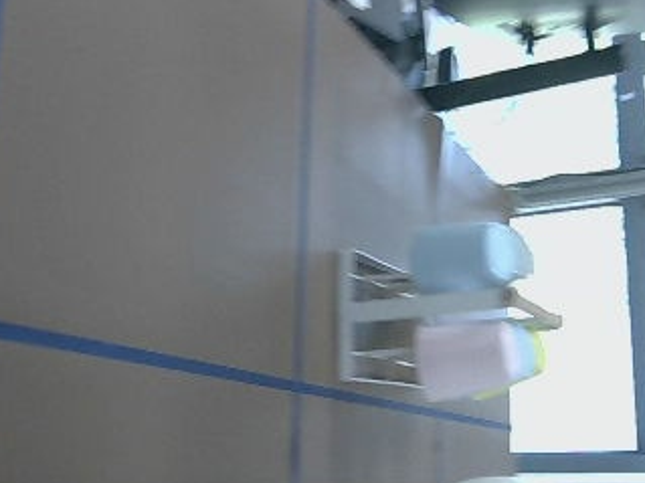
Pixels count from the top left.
**Question:** How far is the spot at pixel x=110, y=300 from me, looking through this camera?
**Answer:** 58.5 centimeters

**Question:** Find the distance between the spot at pixel x=457, y=421 and the camera.
**Answer:** 115.7 centimeters

**Question:** I want the one farther from the camera, the spot at pixel x=219, y=271 or the spot at pixel x=480, y=300.
**Answer:** the spot at pixel x=480, y=300

